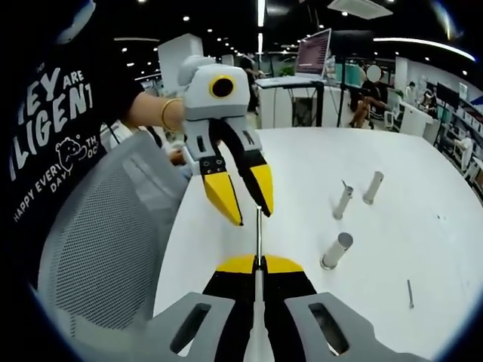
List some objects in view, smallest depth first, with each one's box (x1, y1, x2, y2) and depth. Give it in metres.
1. silver metal cylinder: [320, 232, 353, 270], 0.160 m
2. silver metal cylinder: [333, 185, 354, 219], 0.202 m
3. silver metal cylinder: [363, 171, 384, 204], 0.242 m
4. white desk: [259, 86, 353, 129], 1.803 m

